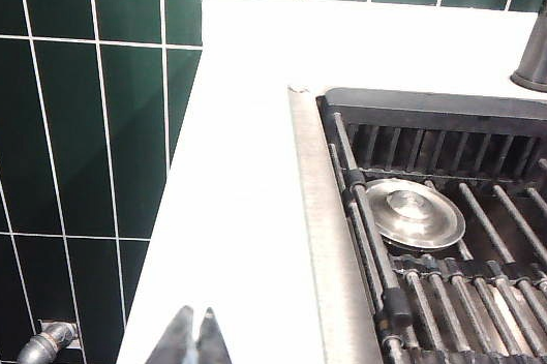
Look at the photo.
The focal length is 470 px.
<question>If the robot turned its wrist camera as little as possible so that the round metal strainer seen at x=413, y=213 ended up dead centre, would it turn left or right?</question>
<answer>right</answer>
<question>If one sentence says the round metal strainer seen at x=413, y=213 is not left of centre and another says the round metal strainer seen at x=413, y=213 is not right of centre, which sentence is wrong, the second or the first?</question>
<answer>the second</answer>
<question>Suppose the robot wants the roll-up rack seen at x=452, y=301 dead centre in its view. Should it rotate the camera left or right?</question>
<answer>right</answer>
